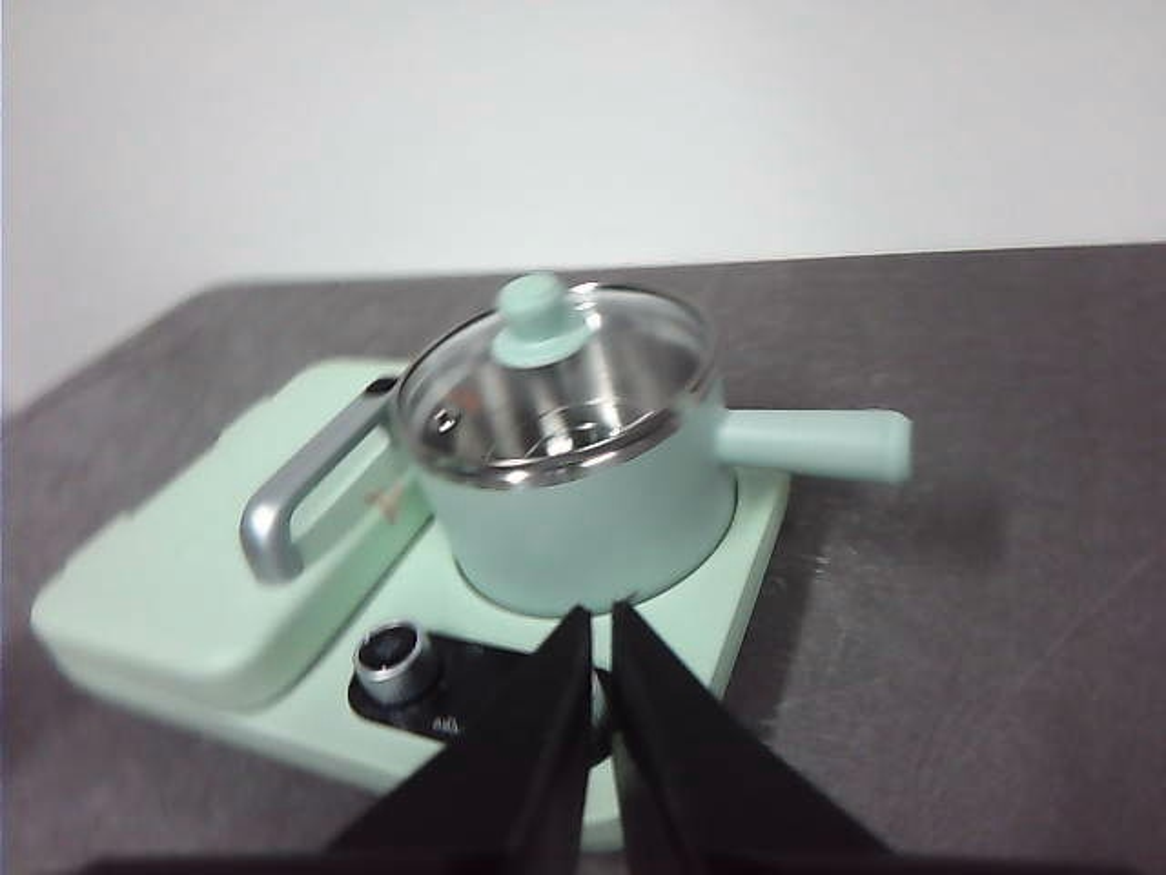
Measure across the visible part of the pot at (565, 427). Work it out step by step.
Physical span ~ 17.2 cm
Edges: (536, 614), (650, 293)
Span in pixels = sqrt((650 - 536)**2 + (614 - 293)**2) = 341 px
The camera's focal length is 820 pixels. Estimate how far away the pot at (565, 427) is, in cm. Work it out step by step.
Depth = focal length * physical span / span in pixels = 820 * 17.2 / 341 = 41.4 cm
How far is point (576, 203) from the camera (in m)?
0.813
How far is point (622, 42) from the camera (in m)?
0.708
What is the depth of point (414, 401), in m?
0.403
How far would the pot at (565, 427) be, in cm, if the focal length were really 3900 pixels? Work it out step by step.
Depth = focal length * physical span / span in pixels = 3900 * 17.2 / 341 = 196.7 cm
